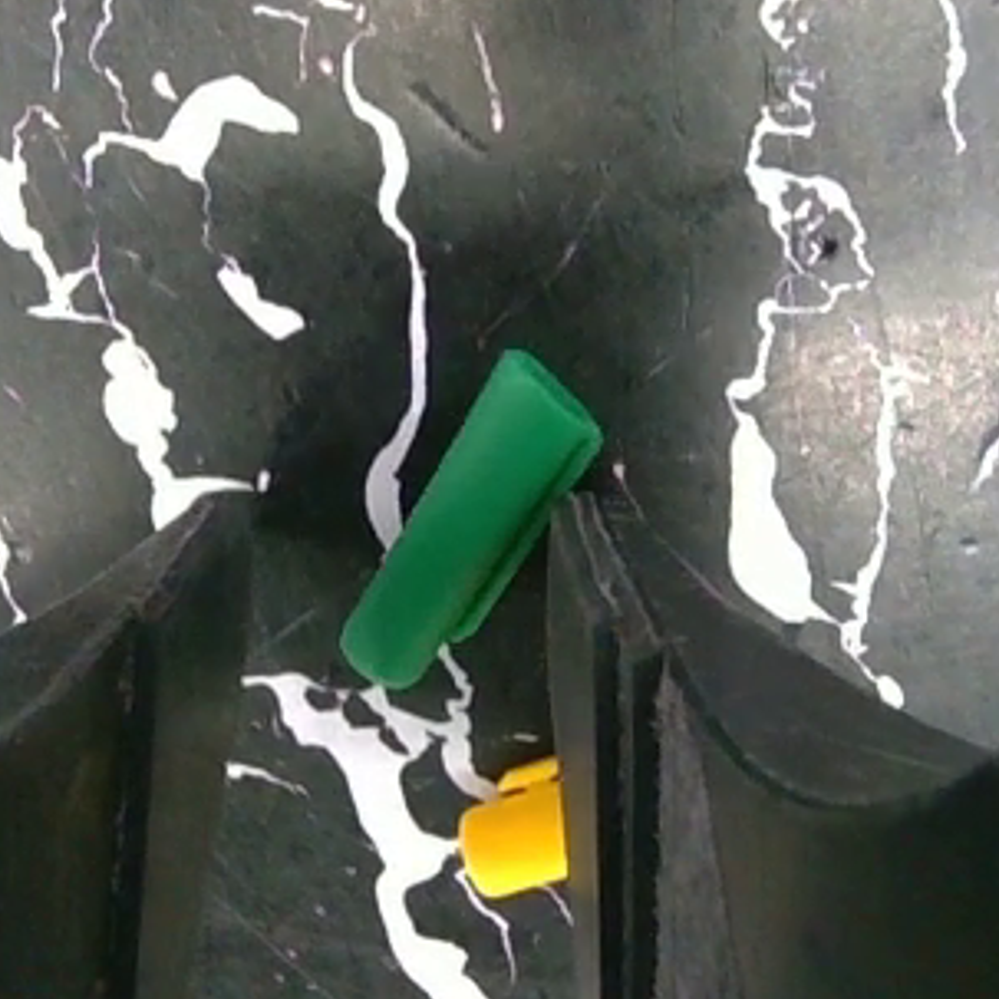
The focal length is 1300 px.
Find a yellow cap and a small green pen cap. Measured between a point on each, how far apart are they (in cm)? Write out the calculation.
Yellow cap: at (512, 839), depth ~ 15.7 cm
Small green pen cap: at (525, 443), depth ~ 14.1 cm
Gap across the image ~ 4.9 cm
Depth gap = 15.7 - 14.1 = 1.6 cm
Distance = sqrt(gap across the image**2 + depth gap**2) = sqrt(4.9**2 + 1.6**2) = 5.2 cm
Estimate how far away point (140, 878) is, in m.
0.091
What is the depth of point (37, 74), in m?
0.142
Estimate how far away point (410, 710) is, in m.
0.162
